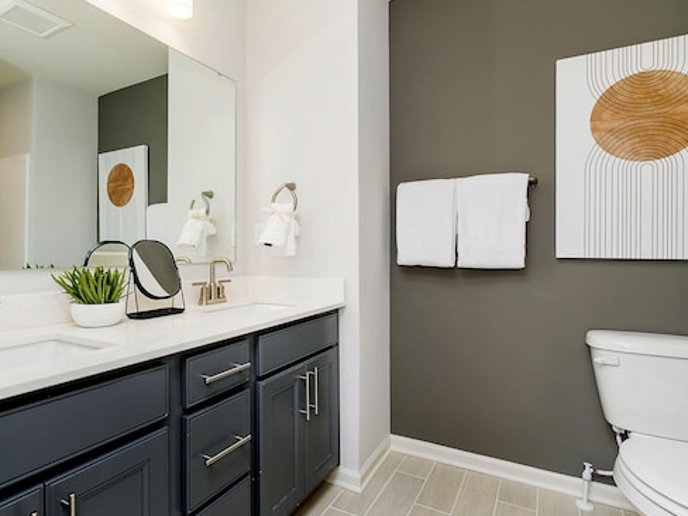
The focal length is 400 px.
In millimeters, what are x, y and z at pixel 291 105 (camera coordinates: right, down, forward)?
(-279, -782, 2021)

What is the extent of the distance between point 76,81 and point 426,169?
1608 mm

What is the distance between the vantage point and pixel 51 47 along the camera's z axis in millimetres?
1253

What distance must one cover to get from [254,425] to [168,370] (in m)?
0.44

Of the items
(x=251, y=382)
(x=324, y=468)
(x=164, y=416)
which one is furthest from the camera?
(x=324, y=468)

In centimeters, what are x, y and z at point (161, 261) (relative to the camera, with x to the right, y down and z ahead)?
(-75, 1, 158)

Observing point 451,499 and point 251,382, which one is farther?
point 451,499

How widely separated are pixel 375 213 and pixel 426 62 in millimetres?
859

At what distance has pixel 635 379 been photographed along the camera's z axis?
1598mm

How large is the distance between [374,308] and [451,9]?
159cm

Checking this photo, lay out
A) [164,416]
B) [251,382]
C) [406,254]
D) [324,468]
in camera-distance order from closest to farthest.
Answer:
1. [164,416]
2. [251,382]
3. [324,468]
4. [406,254]

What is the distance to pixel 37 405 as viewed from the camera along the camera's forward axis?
2.34ft

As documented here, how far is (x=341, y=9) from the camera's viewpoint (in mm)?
1887

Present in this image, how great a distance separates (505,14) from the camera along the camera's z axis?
2.00 metres

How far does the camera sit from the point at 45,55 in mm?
1239

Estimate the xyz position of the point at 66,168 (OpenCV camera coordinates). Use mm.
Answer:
(-963, -310, 1304)

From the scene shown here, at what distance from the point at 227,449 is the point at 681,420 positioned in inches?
62.6

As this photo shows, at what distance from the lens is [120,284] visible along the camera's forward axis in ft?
4.31

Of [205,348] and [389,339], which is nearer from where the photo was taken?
[205,348]

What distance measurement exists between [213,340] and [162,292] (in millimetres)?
564

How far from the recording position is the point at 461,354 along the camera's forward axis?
2.09m

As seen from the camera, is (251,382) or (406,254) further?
(406,254)

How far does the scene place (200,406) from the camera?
3.58ft
